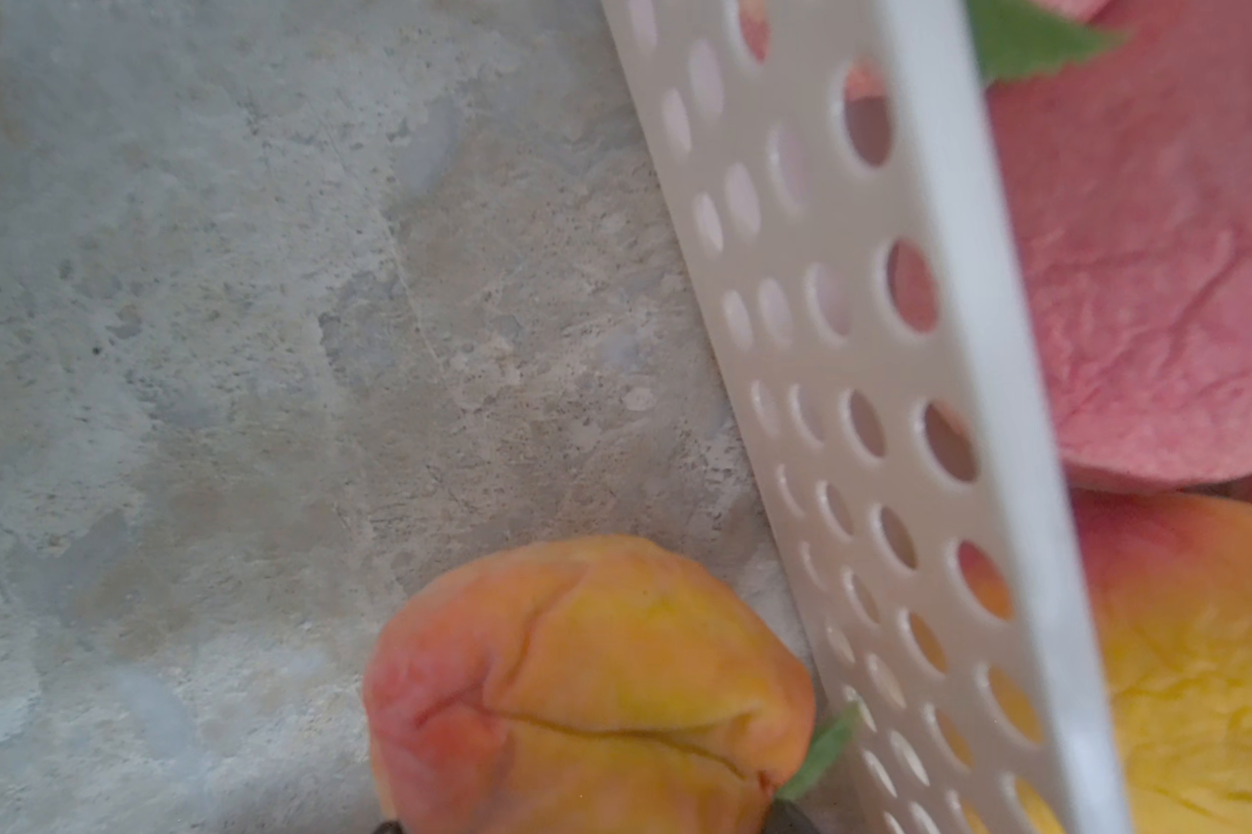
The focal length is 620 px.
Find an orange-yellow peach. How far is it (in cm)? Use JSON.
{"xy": [589, 705], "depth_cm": 8.4}
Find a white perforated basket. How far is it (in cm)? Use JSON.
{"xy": [893, 418], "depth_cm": 6.5}
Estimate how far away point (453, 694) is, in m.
0.085
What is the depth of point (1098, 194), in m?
0.074
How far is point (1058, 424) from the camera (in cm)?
8.4
